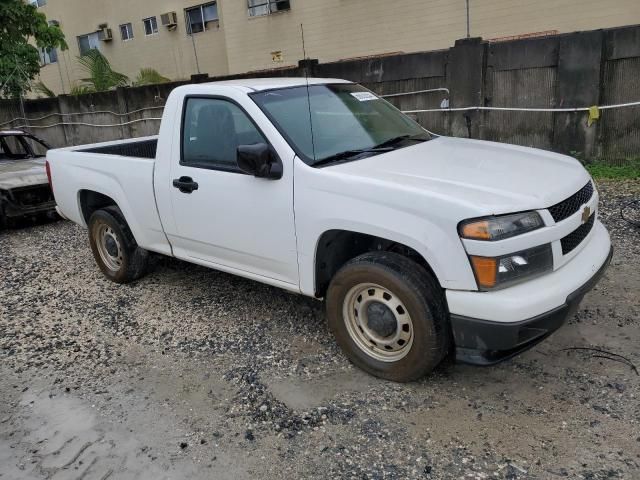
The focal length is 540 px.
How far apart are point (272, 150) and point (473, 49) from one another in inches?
223

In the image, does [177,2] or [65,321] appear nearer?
[65,321]

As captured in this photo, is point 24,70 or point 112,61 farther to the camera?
point 112,61

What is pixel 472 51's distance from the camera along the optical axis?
8.14m

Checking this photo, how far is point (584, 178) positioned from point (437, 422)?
5.98ft

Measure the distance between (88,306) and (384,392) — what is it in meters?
3.08

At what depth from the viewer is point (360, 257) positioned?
3.39 m

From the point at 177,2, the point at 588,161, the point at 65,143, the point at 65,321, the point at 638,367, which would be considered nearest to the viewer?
the point at 638,367

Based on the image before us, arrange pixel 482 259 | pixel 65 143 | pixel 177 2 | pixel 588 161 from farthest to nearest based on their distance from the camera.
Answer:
1. pixel 177 2
2. pixel 65 143
3. pixel 588 161
4. pixel 482 259

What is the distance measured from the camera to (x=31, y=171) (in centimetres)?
802

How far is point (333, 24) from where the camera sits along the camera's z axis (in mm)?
15125

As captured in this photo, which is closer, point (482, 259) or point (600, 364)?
point (482, 259)

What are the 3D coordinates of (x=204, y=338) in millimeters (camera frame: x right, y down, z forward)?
(-903, 770, 4254)

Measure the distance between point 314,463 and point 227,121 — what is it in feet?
8.17

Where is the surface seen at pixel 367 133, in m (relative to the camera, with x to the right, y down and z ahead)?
(0.35, -0.79, 4.02)

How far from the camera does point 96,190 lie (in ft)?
17.3

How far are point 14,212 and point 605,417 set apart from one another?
7626 mm

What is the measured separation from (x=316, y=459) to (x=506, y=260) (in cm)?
144

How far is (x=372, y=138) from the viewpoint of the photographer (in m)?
3.98

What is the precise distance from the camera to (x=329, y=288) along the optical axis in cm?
352

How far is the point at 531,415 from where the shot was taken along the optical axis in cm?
305

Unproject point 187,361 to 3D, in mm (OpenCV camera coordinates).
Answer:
(-960, 880, 3943)

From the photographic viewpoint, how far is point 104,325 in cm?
464
